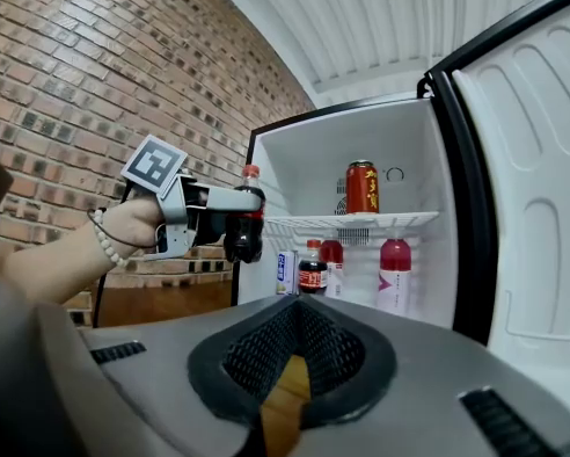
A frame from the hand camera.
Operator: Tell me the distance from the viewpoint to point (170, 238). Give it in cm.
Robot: 20.9 centimeters
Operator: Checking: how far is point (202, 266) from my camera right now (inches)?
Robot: 28.5 inches
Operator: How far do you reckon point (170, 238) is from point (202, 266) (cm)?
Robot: 57.4 centimeters
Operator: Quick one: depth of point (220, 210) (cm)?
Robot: 22.9 centimeters
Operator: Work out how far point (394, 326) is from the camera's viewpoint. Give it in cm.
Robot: 6.7 centimeters
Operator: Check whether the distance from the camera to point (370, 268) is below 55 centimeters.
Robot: yes
